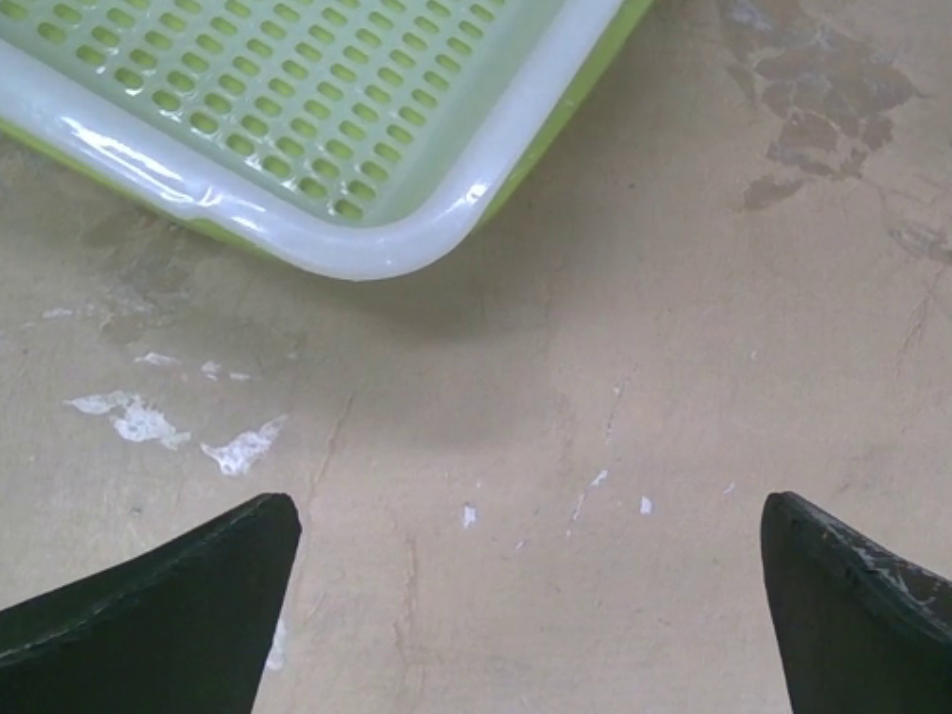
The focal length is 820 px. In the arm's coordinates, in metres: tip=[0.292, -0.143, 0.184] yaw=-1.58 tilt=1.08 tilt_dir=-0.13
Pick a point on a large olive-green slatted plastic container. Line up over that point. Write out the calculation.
Large olive-green slatted plastic container: at (312, 74)
Going straight down, the gripper lands at: (452, 537)
Error right in the picture ≈ -0.064 m
Error up in the picture ≈ 0.180 m
Picture right, in the arm's axes = (cos(yaw), sin(yaw)) = (cos(-1.58), sin(-1.58)) = (-0.009, -1.000)
Picture up, in the arm's axes = (-sin(yaw), cos(yaw)) = (1.000, -0.009)
Move = error right × picture right + error up × picture up = -0.064 × (-0.009, -1.000) + 0.180 × (1.000, -0.009) = (0.181, 0.062) m
Goal = tip + move = (0.292, -0.143) + (0.181, 0.062) = (0.473, -0.081) m
Distance to move = √(0.181² + 0.062²) = 0.191 m
Lined up before moving (within 0.02 m)? 0.191 ≥ 0.02, so no
